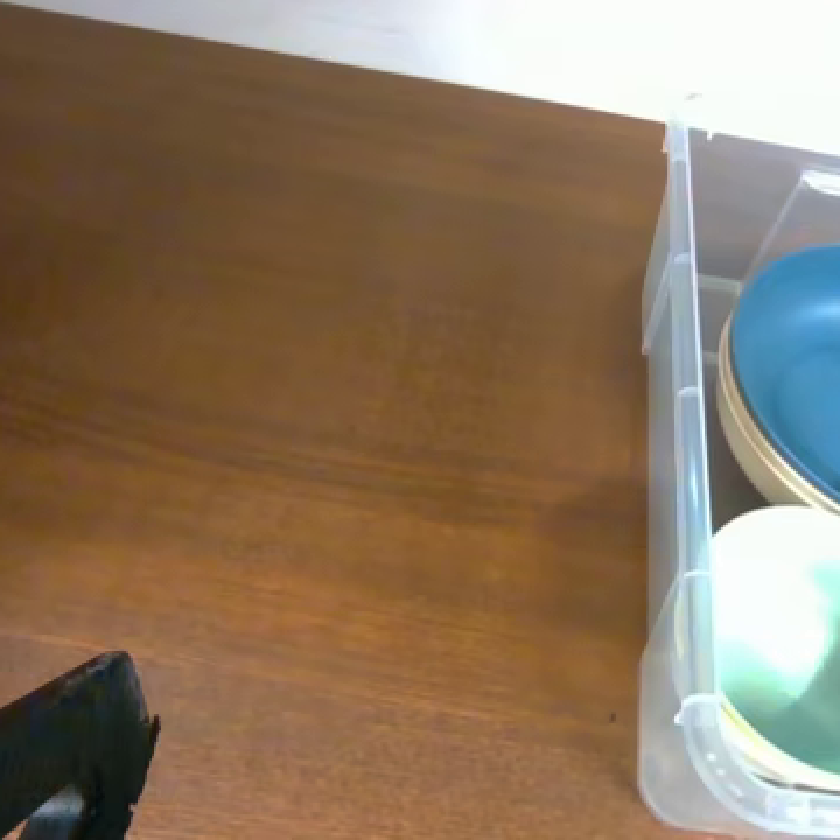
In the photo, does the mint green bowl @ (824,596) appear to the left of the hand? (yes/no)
No.
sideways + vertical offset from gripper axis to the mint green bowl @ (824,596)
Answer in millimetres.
149 mm to the right, 165 mm down.
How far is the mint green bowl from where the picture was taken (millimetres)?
About 367 mm.
